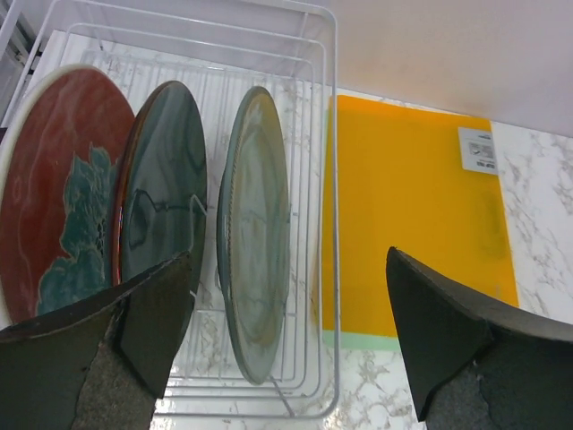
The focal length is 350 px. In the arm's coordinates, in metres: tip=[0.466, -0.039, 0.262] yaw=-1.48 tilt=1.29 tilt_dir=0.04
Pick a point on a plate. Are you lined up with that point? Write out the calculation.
Plate: pixel (249, 275)
Where the gripper would land if lowered straight down: (248, 323)
Gap right in the picture ≈ -0.011 m
Gap up in the picture ≈ 0.014 m
Picture right, in the arm's axes = (cos(yaw), sin(yaw)) = (cos(-1.48), sin(-1.48)) = (0.091, -0.996)
Picture up, in the arm's axes = (-sin(yaw), cos(yaw)) = (0.996, 0.091)
Move = gap right × picture right + gap up × picture up = -0.011 × (0.091, -0.996) + 0.014 × (0.996, 0.091) = (0.013, 0.012) m
Target = tip + move = (0.466, -0.039) + (0.013, 0.012) = (0.479, -0.027) m
Distance to move = √(0.013² + 0.012²) = 0.018 m
Lined up (within 0.02 m)? 0.018 < 0.02, so yes
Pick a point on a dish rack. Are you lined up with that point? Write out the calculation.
Dish rack: pixel (221, 47)
Where the gripper would land if lowered straight down: (248, 323)
Gap right in the picture ≈ -0.053 m
Gap up in the picture ≈ 0.330 m
Picture right, in the arm's axes = (cos(yaw), sin(yaw)) = (cos(-1.48), sin(-1.48)) = (0.091, -0.996)
Picture up, in the arm's axes = (-sin(yaw), cos(yaw)) = (0.996, 0.091)
Move = gap right × picture right + gap up × picture up = -0.053 × (0.091, -0.996) + 0.330 × (0.996, 0.091) = (0.324, 0.083) m
Target = tip + move = (0.466, -0.039) + (0.324, 0.083) = (0.790, 0.044) m
Distance to move = √(0.324² + 0.083²) = 0.334 m
Lined up (within 0.02 m)? 0.334 ≥ 0.02, so no
